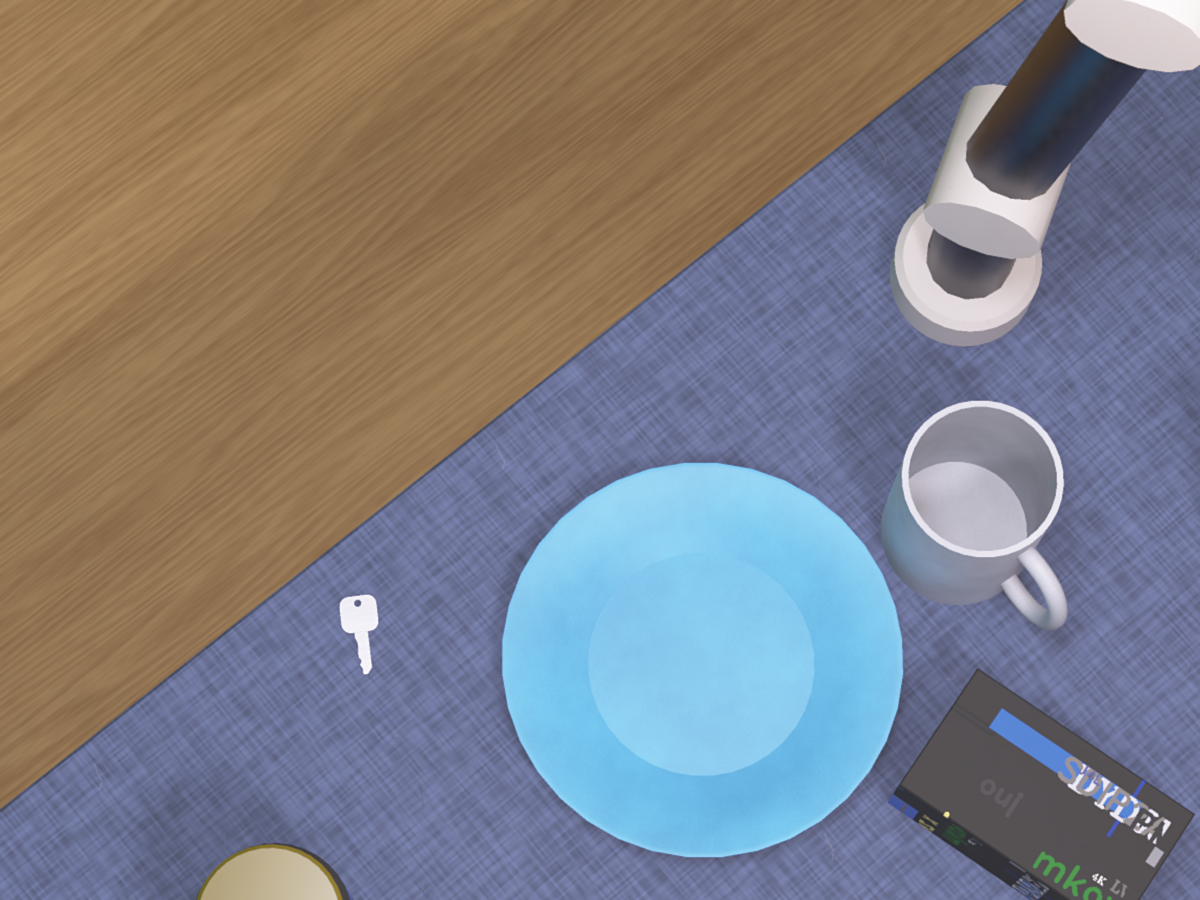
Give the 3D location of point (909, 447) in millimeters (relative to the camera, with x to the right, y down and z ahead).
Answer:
(151, -1, 1531)

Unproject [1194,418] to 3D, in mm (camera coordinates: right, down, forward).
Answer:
(312, -17, 1652)

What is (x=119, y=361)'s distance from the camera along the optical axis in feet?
7.842

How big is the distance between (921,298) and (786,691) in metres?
0.215

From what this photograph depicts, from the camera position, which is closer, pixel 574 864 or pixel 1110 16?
pixel 1110 16

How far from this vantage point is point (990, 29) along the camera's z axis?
1.707m

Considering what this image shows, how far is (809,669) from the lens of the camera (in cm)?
161.2

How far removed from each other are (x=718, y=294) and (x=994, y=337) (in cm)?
14.7

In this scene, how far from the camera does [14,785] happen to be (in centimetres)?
230.7

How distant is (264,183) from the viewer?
2.427 m

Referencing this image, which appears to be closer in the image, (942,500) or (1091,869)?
(1091,869)

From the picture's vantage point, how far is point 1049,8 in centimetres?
171.0

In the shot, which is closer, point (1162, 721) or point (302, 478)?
point (1162, 721)

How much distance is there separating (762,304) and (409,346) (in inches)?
30.09

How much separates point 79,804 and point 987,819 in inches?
18.01

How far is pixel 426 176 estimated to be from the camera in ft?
7.971

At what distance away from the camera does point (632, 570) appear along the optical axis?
5.329ft
